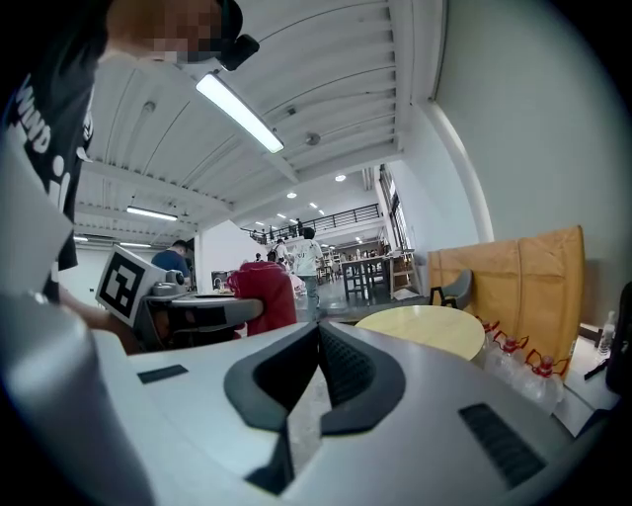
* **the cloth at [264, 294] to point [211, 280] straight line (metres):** 4.6
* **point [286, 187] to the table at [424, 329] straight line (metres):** 3.0
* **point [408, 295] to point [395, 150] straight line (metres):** 2.5
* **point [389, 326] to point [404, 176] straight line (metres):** 2.8
